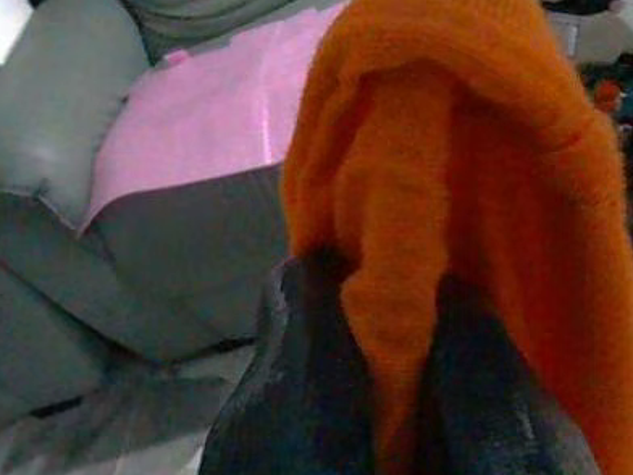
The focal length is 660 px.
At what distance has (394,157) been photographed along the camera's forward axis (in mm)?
71

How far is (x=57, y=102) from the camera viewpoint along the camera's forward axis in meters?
0.948

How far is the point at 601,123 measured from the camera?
0.074 meters

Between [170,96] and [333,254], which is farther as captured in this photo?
[170,96]

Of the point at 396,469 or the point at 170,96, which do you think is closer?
the point at 396,469

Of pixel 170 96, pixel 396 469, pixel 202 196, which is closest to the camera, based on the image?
pixel 396 469

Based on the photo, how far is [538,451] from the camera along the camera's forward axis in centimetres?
5.7

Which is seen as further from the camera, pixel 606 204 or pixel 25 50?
pixel 25 50

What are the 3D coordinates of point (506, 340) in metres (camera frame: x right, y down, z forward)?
(0.020, 0.011, 0.069)

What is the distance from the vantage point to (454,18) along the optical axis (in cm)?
7.1

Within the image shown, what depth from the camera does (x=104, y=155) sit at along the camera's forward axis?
92.8 cm

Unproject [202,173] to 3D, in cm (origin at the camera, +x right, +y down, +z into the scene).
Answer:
(-14.5, -8.1, 83.6)

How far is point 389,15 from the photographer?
0.072 metres

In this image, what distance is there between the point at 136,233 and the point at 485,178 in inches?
33.94

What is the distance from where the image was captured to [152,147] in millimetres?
887

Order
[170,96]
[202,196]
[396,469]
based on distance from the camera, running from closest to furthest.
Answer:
[396,469] < [202,196] < [170,96]

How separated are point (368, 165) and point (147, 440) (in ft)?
3.726

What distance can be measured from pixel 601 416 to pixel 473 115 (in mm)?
43

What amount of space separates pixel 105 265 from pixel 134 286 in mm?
56

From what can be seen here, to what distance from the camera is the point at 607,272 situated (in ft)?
0.261

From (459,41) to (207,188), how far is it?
0.795 metres

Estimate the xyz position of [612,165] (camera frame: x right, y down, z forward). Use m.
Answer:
(0.034, -0.008, 0.075)
